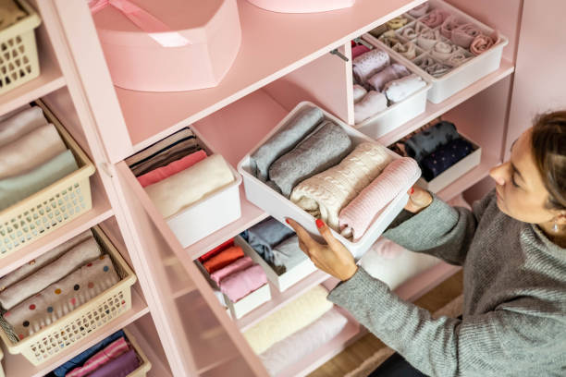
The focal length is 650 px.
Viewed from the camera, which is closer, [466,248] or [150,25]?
[150,25]

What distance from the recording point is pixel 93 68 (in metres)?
1.02

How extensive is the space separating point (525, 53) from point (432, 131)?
1.08 ft

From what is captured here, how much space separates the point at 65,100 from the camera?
113 centimetres

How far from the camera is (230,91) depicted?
3.96ft

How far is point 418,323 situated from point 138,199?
0.65 metres

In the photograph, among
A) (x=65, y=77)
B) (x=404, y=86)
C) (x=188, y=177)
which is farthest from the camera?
(x=404, y=86)

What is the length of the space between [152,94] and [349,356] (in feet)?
3.97

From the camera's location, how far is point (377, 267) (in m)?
2.00

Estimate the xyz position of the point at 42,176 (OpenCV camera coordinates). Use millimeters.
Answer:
(-434, -21, 1169)

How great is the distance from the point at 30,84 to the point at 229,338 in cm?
51

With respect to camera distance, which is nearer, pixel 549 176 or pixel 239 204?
pixel 549 176

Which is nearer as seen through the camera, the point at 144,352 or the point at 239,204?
the point at 239,204

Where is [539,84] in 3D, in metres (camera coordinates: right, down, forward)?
(0.67, -0.27, 1.70)

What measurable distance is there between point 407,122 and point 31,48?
3.17 ft

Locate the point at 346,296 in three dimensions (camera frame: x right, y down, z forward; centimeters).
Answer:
(14, 23, 140)

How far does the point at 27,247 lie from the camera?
1202 mm

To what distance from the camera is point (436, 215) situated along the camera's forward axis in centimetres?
154

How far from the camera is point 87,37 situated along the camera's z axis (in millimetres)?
981

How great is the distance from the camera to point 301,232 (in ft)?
4.44

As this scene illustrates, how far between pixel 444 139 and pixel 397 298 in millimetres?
646

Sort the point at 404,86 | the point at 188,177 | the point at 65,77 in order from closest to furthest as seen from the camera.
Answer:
the point at 65,77 → the point at 188,177 → the point at 404,86

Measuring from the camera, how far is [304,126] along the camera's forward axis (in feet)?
4.73
